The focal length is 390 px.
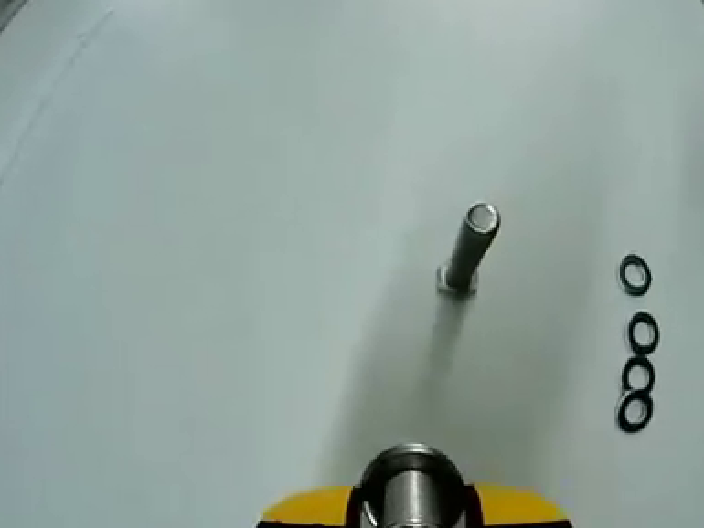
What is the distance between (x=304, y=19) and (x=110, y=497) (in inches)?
12.00

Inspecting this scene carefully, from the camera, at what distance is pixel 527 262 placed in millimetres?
154

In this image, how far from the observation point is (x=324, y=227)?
0.561 feet

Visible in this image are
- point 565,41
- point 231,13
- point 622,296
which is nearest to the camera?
point 622,296

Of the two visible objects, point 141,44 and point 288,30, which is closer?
point 288,30

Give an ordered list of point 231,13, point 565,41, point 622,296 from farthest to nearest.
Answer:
point 231,13 > point 565,41 > point 622,296

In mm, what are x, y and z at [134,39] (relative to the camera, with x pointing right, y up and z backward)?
(-192, 198, -252)

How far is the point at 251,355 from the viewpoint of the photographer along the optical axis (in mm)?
159

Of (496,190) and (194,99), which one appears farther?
(194,99)

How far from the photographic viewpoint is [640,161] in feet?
0.527

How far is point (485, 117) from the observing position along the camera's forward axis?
17.8 cm

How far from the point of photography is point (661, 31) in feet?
0.628

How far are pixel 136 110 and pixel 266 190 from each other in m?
0.134

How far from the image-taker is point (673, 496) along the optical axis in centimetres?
10.9

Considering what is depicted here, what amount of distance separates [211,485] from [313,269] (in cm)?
10.8

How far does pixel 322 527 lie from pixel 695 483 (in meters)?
0.182

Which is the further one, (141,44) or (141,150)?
(141,44)

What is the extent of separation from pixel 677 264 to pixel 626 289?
0.128 feet

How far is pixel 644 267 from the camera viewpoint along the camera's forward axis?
14.4 centimetres

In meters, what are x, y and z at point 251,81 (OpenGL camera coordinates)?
(-0.062, 0.109, -0.207)

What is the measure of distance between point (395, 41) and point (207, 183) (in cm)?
13.3

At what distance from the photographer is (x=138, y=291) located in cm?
17.7

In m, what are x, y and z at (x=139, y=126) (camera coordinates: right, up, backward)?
(-0.139, 0.092, -0.212)
